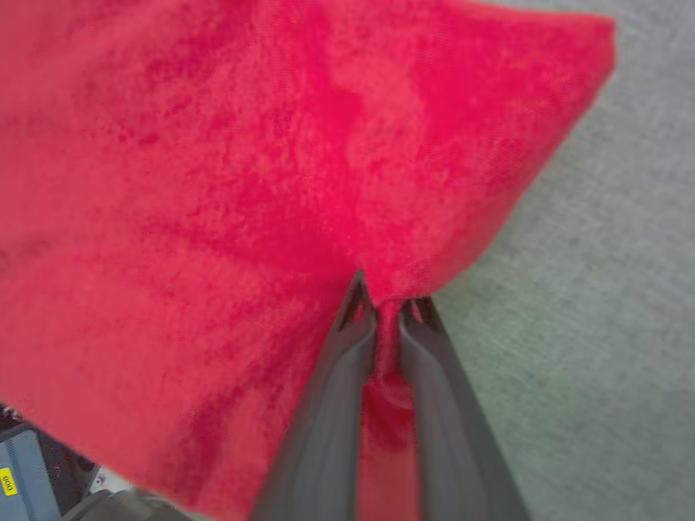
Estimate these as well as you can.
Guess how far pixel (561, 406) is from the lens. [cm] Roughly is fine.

~10 cm

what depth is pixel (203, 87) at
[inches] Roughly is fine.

~4 in

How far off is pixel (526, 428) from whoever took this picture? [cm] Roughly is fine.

~11 cm

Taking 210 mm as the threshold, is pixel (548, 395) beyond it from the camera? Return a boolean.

False

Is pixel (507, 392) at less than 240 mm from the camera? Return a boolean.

True

